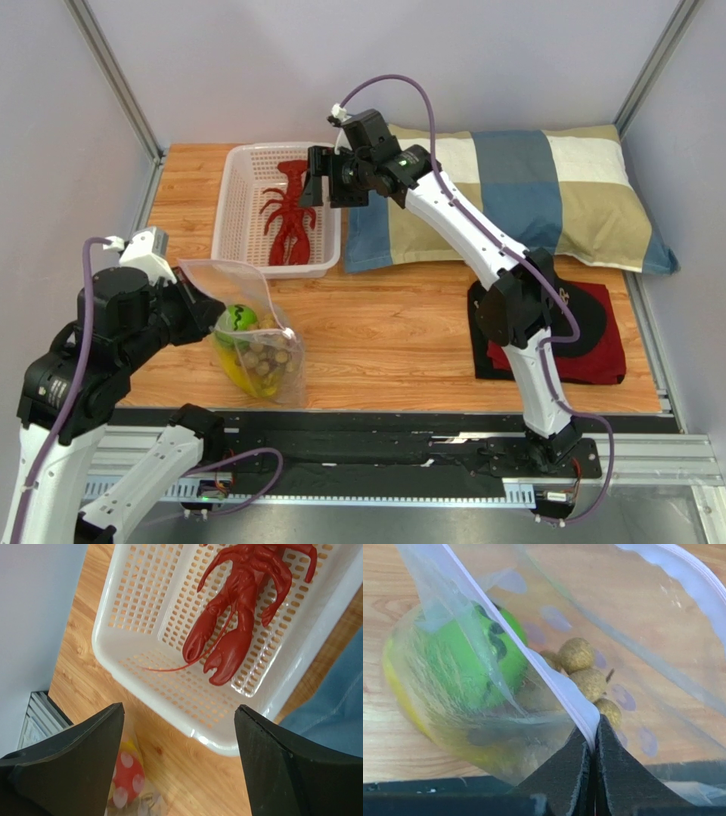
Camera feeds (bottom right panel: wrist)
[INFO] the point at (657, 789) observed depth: 8 cm
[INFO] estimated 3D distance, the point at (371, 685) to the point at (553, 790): 36 cm
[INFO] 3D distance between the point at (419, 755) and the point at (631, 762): 35 cm
